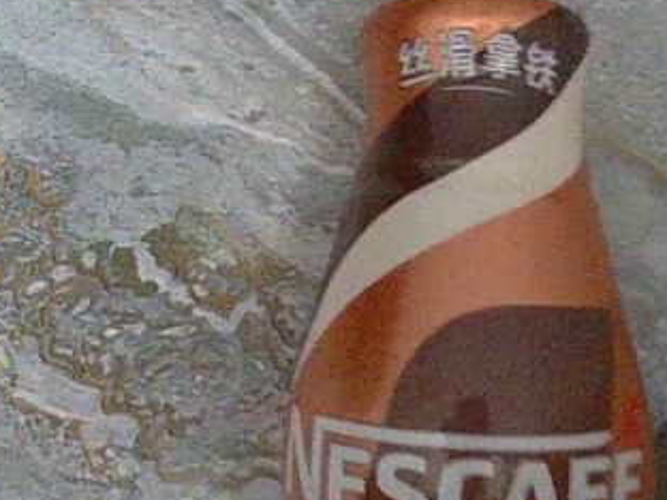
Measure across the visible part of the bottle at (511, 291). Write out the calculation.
True size ≈ 4.3 cm
Opposite edges: (323, 284), (618, 296)
Apparent size = √((618 - 323)² + (296 - 284)²) = 295 px
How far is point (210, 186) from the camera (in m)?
0.143
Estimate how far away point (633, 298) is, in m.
0.176
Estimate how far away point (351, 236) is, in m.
0.122
